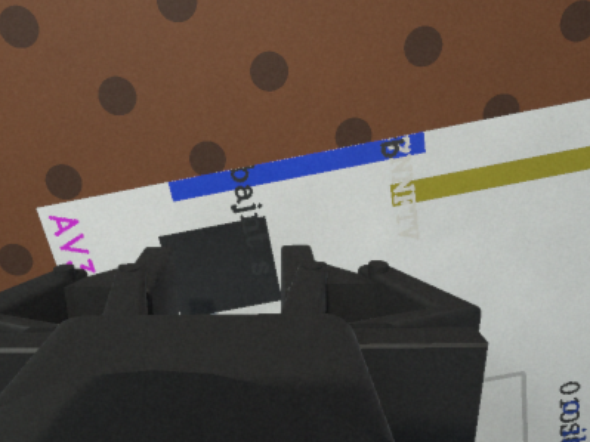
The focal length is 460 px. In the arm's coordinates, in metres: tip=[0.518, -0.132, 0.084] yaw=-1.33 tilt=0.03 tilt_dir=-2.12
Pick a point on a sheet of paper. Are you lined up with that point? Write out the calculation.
Sheet of paper: at (518, 235)
Where the gripper would land: (233, 251)
Offset right in the picture ~ 0.095 m
Offset up in the picture ~ 0.004 m
Picture right, in the arm's axes = (cos(yaw), sin(yaw)) = (cos(-1.33), sin(-1.33)) = (0.238, -0.971)
Picture up, in the arm's axes = (-sin(yaw), cos(yaw)) = (0.971, 0.238)
Move = offset right * picture right + offset up * picture up = 0.095 * (0.238, -0.971) + 0.004 * (0.971, 0.238) = (0.026, -0.091) m
New position = tip + move = (0.518, -0.132) + (0.026, -0.091) = (0.544, -0.223) m
Distance to move = sqrt(0.026**2 + (-0.091)**2) = 0.095 m
Lined up (within 0.02 m)? 0.095 >= 0.02, so no
